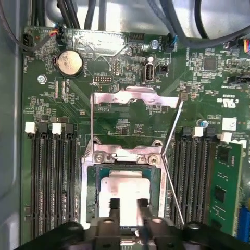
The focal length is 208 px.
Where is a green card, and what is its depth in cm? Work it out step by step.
Pixel: (226, 192)
Opposite edges: (221, 224), (229, 144)
Apparent span = sqrt((229 - 221)^2 + (224 - 144)^2) = 80 px
Real span ≈ 6.8 cm
Depth = focal length * real span / apparent span = 208 * 6.8 / 80 = 17.7 cm
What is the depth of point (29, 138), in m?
0.16
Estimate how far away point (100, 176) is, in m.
0.18
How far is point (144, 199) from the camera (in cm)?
15.1
